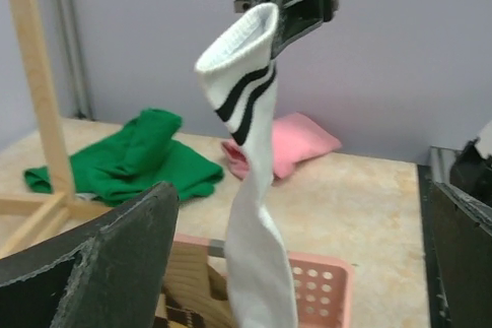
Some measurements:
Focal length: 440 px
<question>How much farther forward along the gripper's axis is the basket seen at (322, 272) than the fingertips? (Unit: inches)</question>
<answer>3.7 inches</answer>
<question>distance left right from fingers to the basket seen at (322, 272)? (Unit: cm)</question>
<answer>2.0 centimeters right</answer>
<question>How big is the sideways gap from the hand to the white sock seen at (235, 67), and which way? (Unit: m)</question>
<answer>0.033 meters left</answer>
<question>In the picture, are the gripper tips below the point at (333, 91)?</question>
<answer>yes</answer>
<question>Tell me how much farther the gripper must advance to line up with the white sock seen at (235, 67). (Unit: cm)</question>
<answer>9.0 centimeters</answer>
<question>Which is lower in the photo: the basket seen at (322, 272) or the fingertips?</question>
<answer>the basket seen at (322, 272)</answer>
